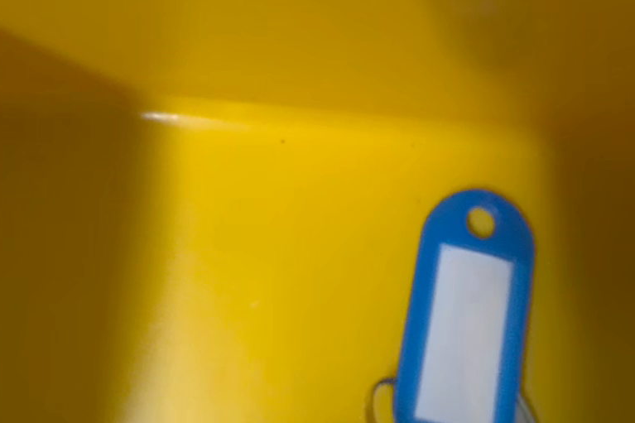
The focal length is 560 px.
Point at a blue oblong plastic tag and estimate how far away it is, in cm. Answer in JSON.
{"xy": [459, 379], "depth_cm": 10.1}
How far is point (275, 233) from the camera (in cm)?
10.7
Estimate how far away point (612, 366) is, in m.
0.110
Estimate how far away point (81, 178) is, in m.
0.104
